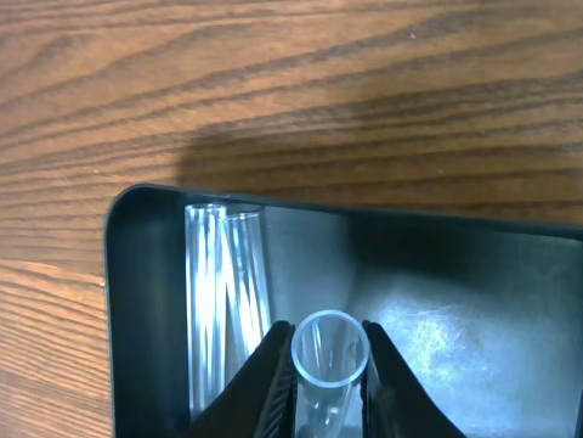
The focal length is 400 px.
Question: Along the gripper's forward direction, how far do the fingertips have left to the black tray at (140,303)? A rough figure will do. Tell me briefly.
Answer: 47 millimeters from the fingertips.

Question: For the black tray at (140,303), what's the left/right correction for the gripper? A rough figure will do. Tell me briefly.
Answer: Maybe 82 millimeters to the left.

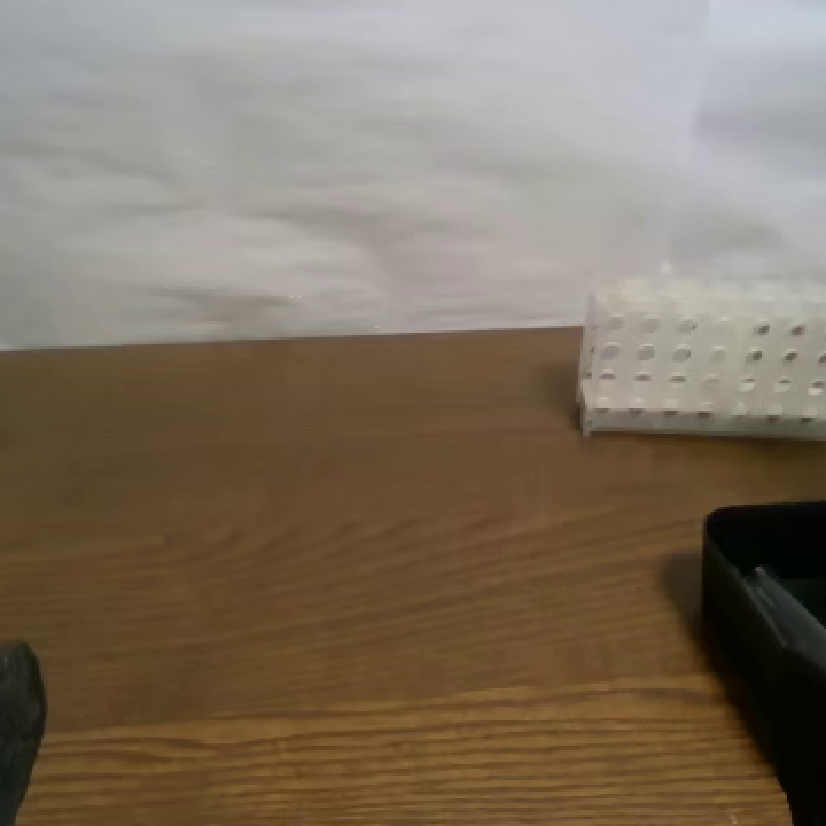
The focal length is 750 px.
Question: Along the gripper's forward direction, how far do the fingertips have left to the white test tube rack at (737,363)? A rough figure will do. Tell me briefly.
Answer: 378 millimeters from the fingertips.

Question: For the white test tube rack at (737,363), what's the left/right correction for the gripper? A rough figure will do. Tell me briefly.
Answer: Maybe 207 millimeters to the right.

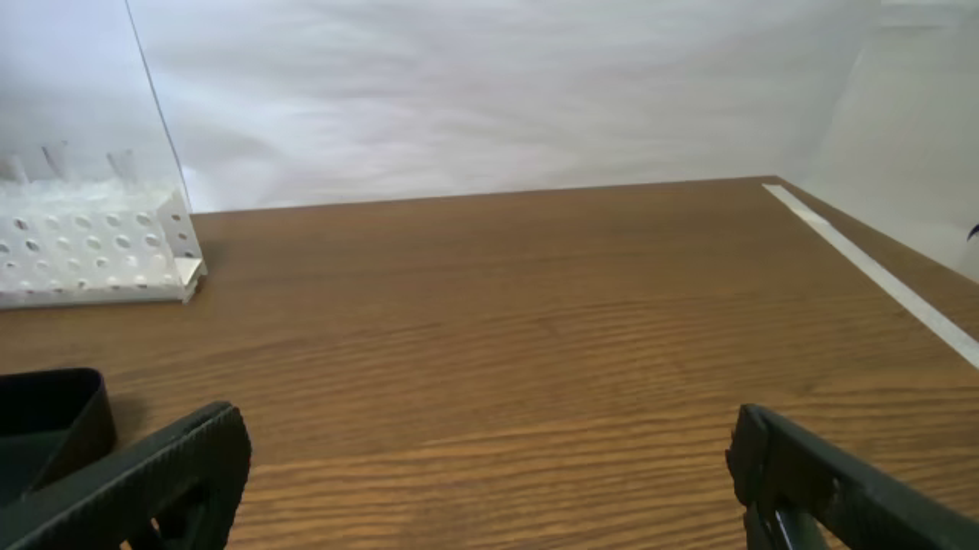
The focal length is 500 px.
Question: Along the gripper's forward direction, how far do the fingertips have left to the rack at (92,243)? A rough figure will do. Tell me briefly.
Answer: 260 millimeters from the fingertips.

Question: For the rack at (92,243), what's the left/right correction for the gripper? A rough figure will do. Tell me briefly.
Answer: Maybe 338 millimeters to the left.

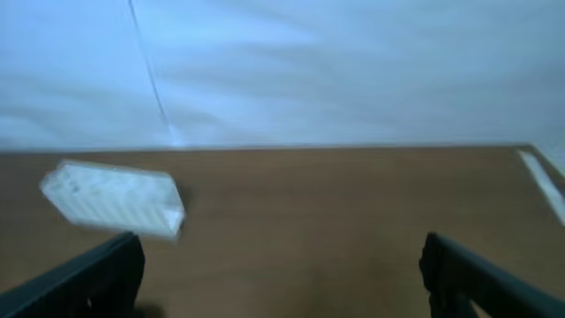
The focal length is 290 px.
Question: Along the gripper's forward direction, how far do the fingertips have left to the rack at (112,199)? A rough figure will do. Tell me briefly.
Answer: 237 millimeters from the fingertips.

Question: For the rack at (112,199), what's the left/right correction for the gripper? A rough figure will do. Tell me briefly.
Answer: Maybe 268 millimeters to the left.

